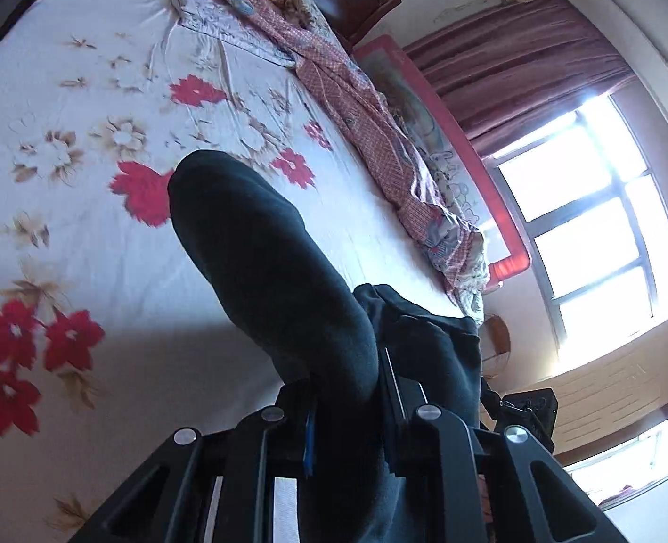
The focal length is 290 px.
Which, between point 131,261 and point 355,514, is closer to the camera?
point 355,514

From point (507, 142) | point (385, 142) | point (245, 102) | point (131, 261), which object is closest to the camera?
point (131, 261)

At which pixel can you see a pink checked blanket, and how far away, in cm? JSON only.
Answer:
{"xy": [371, 127], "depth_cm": 85.6}

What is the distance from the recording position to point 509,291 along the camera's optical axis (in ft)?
6.22

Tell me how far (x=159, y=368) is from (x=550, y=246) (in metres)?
2.38

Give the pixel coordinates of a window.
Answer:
[597, 226]

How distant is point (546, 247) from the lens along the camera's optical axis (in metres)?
1.77

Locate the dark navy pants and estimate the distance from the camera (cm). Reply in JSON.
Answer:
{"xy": [272, 263], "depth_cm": 10.3}

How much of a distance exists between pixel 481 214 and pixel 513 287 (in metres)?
0.86

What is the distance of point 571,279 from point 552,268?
0.623 feet

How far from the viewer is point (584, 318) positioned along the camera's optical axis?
1.61 meters

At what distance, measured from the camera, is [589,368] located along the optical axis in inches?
56.06

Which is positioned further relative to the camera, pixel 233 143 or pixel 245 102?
pixel 245 102

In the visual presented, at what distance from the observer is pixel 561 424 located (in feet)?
5.01

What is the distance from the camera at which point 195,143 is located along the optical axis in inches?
12.82

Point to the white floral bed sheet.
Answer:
(65,235)

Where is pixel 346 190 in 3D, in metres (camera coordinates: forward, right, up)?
(0.650, 0.028, 0.186)

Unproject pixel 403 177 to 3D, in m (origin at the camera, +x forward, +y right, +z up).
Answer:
(0.845, 0.209, 0.291)

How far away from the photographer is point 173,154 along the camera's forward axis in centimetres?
28.8

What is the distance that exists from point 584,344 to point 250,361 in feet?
8.22

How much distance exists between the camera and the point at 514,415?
0.22 m
